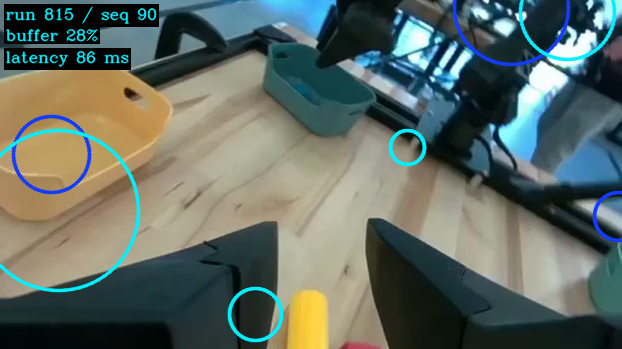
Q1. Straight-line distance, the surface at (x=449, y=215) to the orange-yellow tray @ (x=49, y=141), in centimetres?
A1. 45.7

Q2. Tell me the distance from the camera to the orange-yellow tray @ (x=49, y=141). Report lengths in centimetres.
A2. 33.1

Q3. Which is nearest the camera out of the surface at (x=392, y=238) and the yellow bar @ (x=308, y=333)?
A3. surface at (x=392, y=238)

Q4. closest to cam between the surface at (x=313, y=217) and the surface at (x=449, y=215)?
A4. surface at (x=313, y=217)

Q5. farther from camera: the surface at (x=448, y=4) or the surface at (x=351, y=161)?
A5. surface at (x=448, y=4)

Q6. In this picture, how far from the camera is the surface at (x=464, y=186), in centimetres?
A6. 59.2

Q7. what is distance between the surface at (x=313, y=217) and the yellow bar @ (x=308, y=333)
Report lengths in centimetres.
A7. 14.9

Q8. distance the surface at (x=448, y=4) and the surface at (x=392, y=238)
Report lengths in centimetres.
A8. 200.9

